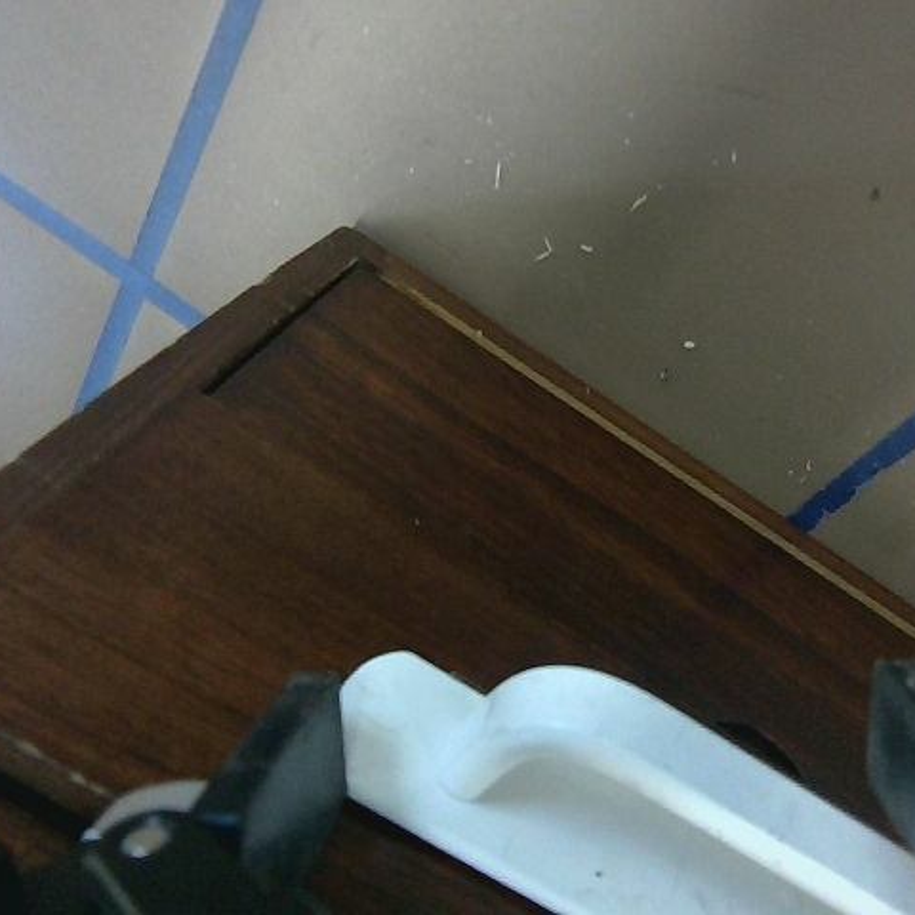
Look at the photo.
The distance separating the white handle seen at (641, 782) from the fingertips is 2.2 cm.
